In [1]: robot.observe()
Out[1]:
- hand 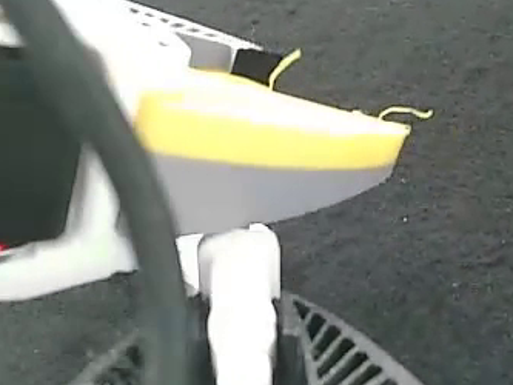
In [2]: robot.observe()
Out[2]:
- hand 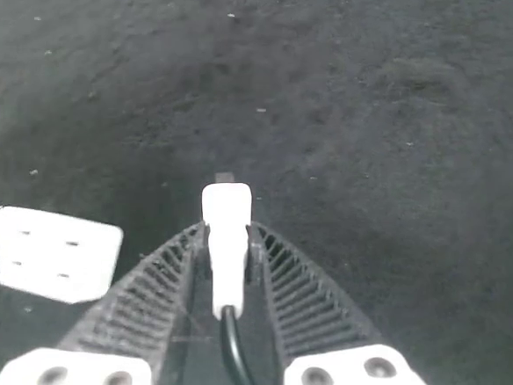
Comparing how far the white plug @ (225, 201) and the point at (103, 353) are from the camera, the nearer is the point at (103, 353).
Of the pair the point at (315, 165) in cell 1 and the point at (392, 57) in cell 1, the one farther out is the point at (392, 57) in cell 1.
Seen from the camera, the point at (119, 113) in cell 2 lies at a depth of 0.18 m.
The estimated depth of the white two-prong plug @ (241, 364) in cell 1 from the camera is 0.11 m.
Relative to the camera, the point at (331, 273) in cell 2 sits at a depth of 0.17 m.
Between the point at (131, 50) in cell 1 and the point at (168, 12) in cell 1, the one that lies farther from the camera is the point at (168, 12) in cell 1.
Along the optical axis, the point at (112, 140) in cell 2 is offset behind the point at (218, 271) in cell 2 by 0.06 m.
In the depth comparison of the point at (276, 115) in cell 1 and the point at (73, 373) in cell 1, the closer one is the point at (276, 115) in cell 1.
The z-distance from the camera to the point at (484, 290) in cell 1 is 0.21 m.
